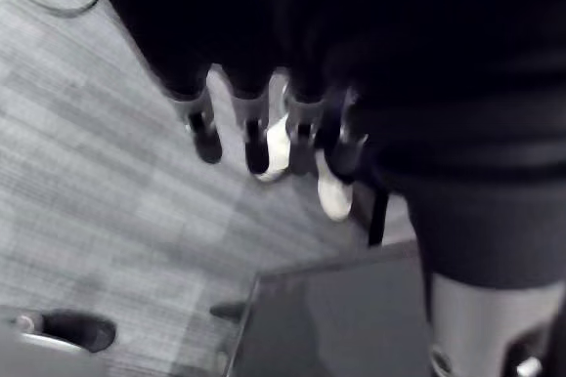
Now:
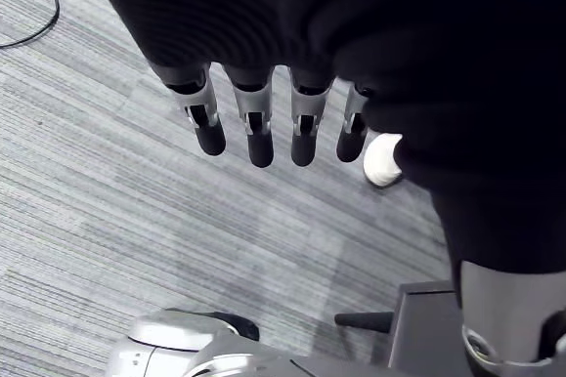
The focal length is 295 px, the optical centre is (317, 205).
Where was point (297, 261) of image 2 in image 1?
[169, 252]
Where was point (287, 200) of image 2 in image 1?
[160, 188]
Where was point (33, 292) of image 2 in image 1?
out of view
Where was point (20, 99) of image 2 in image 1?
out of view
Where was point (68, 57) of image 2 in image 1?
out of view
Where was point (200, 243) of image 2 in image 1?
[41, 233]
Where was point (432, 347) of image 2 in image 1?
[267, 324]
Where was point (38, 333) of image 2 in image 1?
out of view
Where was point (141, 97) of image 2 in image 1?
out of view
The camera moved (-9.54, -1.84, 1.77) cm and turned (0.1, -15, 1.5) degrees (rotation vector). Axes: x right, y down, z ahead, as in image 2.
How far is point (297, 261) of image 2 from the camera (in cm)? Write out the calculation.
Same point in image 1: (169, 252)
Lens distortion: small
With the camera's turn undone = (169, 252) rotated by (-0.1, 15, -1.5) degrees = (257, 251)
Parallax in x = 257 - 297 = -40 px
Pixels from centre = 257 - 317 = -60 px
Depth = (focal length × move right - pixels from centre × move ahead) / parallax = (295 × (-9.54) - (-60) × 1.77) / (-40) = (-2814.3 - (-106.2)) / (-40) = -2708.1 / (-40) = 67.7 cm
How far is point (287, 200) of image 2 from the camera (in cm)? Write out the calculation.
Same point in image 1: (160, 188)
Lens distortion: small
With the camera's turn undone = (160, 188) rotated by (-0.1, 15, -1.5) degrees = (248, 193)
Parallax in x = 248 - 287 = -39 px
Pixels from centre = 248 - 317 = -69 px
Depth = (focal length × move right - pixels from centre × move ahead) / parallax = (295 × (-9.54) - (-69) × 1.77) / (-39) = (-2814.3 - (-122.13)) / (-39) = -2692.17 / (-39) = 69.0 cm
